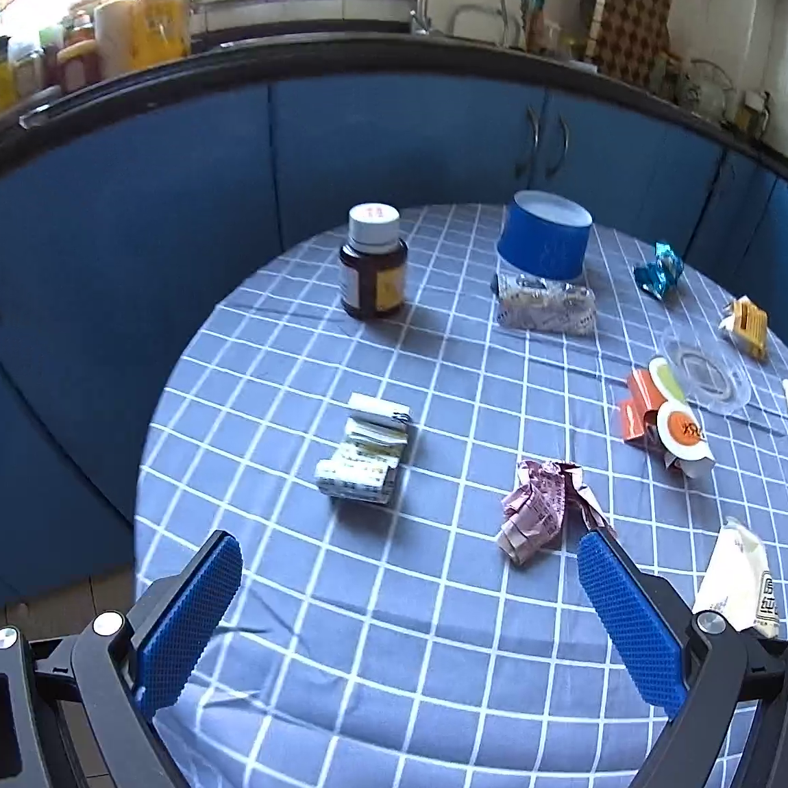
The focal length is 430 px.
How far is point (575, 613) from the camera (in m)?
0.166
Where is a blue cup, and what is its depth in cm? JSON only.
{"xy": [545, 231], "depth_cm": 30.1}
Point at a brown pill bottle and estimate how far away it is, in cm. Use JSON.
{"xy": [374, 252], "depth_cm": 24.2}
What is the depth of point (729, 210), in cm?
90.9
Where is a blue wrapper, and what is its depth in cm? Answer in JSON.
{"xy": [659, 274], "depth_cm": 32.0}
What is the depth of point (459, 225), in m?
0.380
